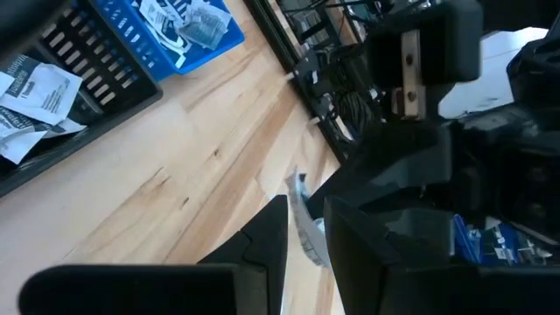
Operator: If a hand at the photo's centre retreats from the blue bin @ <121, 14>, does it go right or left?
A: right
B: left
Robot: A
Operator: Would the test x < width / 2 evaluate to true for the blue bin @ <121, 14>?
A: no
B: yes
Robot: B
